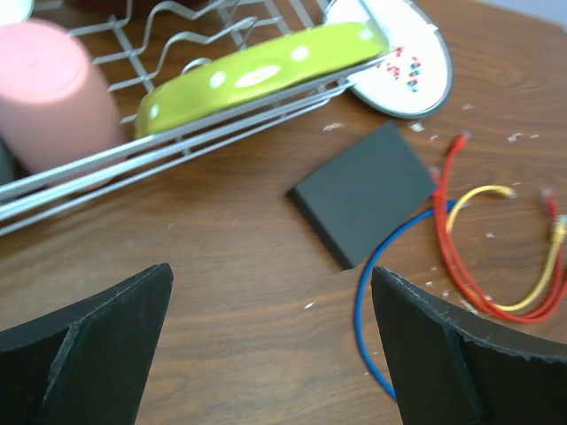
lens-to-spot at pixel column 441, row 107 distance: 483 mm
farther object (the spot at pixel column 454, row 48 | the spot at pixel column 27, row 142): the spot at pixel column 454, row 48
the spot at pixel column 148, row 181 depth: 311 mm
